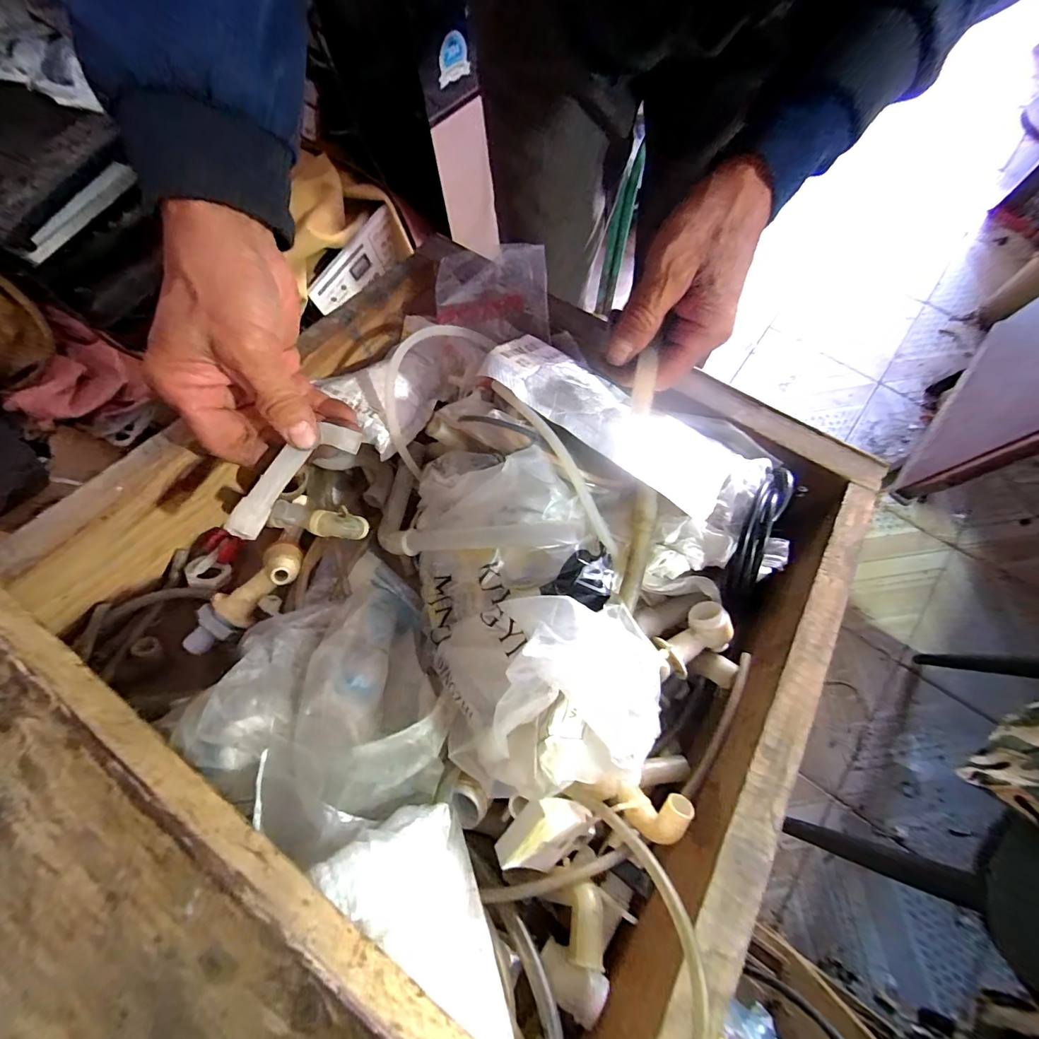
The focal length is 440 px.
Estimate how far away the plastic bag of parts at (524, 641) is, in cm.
25.8
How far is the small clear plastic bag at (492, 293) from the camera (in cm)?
36.8
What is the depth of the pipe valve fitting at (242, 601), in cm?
28.6
